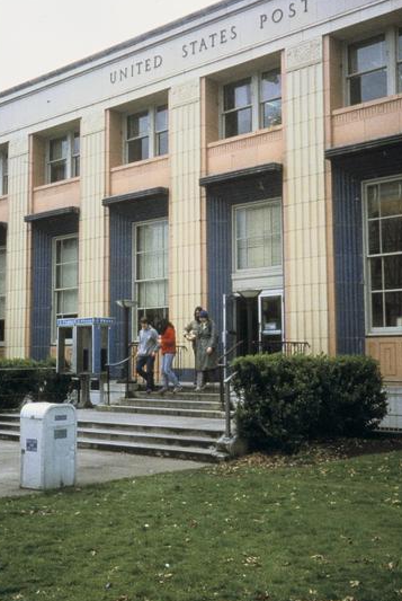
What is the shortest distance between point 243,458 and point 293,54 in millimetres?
10523

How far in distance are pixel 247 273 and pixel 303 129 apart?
3.83 meters

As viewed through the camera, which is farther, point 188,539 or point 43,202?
point 43,202

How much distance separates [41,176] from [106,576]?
68.6 feet

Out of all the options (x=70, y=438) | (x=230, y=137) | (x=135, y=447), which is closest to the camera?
(x=70, y=438)

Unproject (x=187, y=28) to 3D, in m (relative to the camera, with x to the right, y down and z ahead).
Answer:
(-0.36, -7.30, 20.23)

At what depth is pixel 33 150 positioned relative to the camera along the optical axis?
81.7 feet

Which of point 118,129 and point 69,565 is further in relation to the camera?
point 118,129

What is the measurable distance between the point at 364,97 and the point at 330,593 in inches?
567

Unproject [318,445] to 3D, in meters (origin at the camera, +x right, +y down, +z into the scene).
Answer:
(1.83, 2.27, 11.83)

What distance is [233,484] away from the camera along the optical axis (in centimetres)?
937

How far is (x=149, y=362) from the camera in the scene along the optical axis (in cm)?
1841

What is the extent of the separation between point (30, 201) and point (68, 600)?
2089 centimetres

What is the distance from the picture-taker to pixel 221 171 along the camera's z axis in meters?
19.7

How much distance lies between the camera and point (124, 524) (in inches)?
286

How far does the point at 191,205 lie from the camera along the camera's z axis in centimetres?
2013

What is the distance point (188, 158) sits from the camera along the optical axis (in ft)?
66.7

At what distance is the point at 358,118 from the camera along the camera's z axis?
16960 millimetres

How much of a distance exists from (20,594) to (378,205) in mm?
13247

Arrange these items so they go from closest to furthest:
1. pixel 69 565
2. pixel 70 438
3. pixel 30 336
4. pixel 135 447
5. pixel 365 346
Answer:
pixel 69 565 < pixel 70 438 < pixel 135 447 < pixel 365 346 < pixel 30 336

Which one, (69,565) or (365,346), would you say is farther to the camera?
(365,346)

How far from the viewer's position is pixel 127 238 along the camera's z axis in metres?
22.0

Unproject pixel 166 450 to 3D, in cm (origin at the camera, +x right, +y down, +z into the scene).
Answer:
(-58, 250, 1259)
